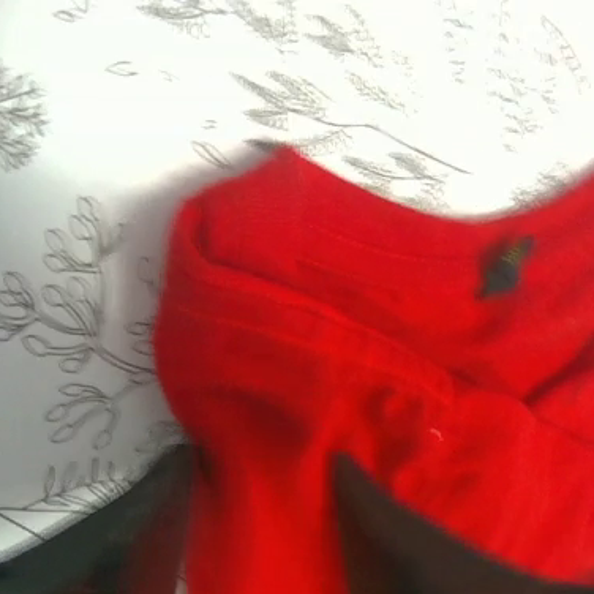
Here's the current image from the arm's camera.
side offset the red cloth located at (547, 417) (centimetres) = 10.1 to the right
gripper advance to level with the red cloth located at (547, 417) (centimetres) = 4.9
